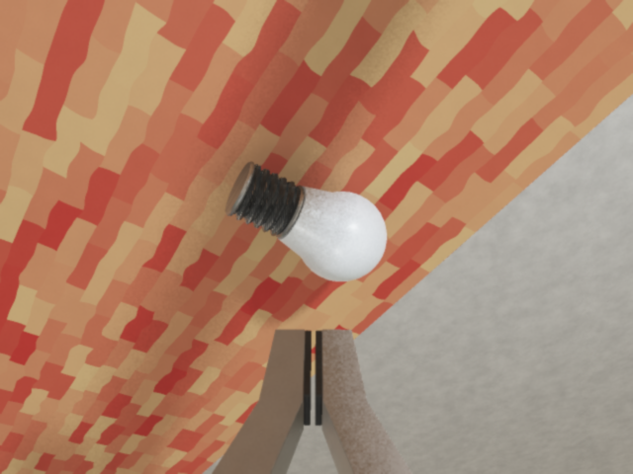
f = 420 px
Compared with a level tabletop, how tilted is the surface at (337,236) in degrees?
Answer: 39°
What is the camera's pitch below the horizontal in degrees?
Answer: 52°
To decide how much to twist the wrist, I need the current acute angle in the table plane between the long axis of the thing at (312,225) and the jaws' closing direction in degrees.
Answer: 32°
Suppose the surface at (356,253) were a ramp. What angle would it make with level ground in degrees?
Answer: 20°
